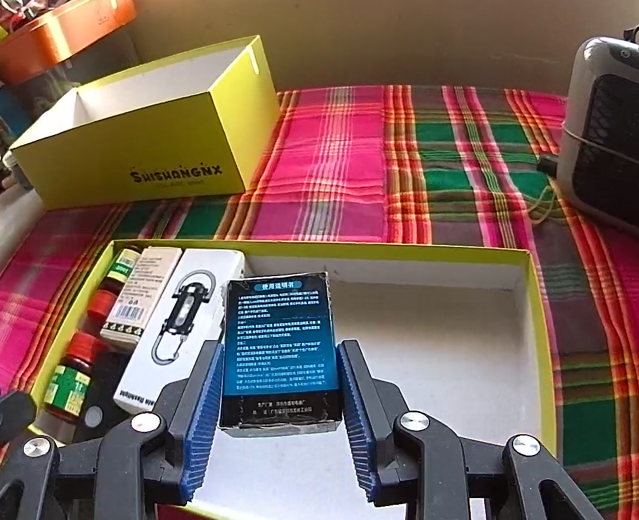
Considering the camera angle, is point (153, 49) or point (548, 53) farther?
point (153, 49)

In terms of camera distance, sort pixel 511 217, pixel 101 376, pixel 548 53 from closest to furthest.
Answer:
pixel 101 376 → pixel 511 217 → pixel 548 53

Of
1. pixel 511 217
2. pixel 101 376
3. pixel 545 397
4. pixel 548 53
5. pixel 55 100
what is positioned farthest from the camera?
pixel 55 100

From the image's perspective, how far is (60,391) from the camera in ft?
0.558

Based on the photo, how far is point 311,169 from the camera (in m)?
0.315

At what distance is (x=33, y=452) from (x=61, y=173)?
0.354m

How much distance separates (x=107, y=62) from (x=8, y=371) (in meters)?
0.491

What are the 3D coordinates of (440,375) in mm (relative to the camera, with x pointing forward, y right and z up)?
(184, 64, -60)

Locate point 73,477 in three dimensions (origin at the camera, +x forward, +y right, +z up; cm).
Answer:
(5.7, -5.1, -4.7)

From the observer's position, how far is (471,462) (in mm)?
71

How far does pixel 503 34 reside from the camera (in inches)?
15.42

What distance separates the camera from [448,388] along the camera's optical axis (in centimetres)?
17.9

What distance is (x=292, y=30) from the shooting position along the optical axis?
471mm

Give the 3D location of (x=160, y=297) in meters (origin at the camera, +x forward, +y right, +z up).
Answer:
(0.203, -0.092, -0.022)

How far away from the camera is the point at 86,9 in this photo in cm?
35.7

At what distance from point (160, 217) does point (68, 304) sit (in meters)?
0.111

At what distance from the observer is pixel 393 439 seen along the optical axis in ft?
0.249

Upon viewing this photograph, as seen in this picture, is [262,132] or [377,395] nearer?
[377,395]

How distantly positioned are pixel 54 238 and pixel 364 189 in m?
0.313

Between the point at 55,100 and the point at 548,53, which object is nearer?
the point at 548,53

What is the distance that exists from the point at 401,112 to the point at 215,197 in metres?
0.206

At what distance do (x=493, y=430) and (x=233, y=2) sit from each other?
1.936ft

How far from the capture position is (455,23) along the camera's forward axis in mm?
405
